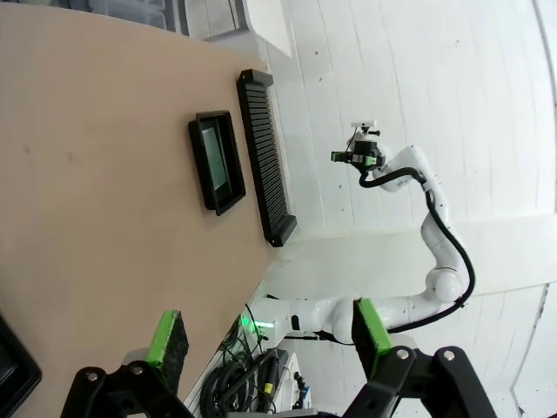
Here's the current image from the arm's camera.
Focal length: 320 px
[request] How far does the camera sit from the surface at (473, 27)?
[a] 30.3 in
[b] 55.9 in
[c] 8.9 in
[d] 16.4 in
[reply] b
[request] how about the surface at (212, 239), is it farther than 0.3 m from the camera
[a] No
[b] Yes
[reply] b
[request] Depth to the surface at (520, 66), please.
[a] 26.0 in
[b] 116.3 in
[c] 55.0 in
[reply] c
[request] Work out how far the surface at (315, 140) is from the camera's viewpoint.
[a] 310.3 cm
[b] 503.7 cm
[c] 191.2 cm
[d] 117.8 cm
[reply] c
